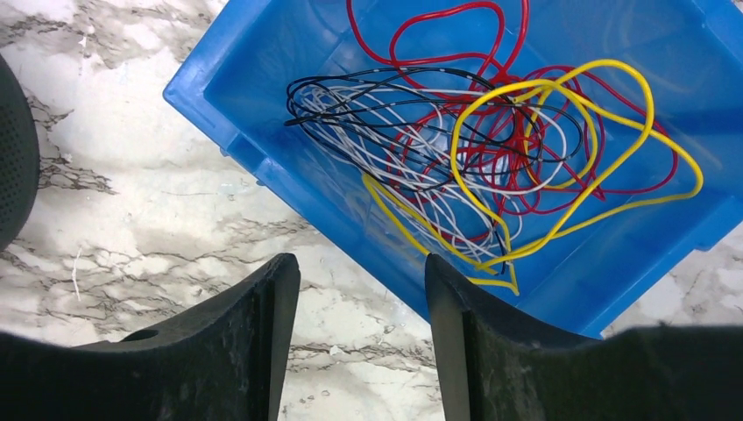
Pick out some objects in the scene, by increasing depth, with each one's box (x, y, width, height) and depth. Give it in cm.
blue plastic bin: [165, 0, 578, 336], 14.8 cm
black cable: [285, 68, 299, 125], 21.4 cm
white cable: [299, 83, 268, 178], 21.7 cm
red cable: [346, 0, 332, 216], 22.9 cm

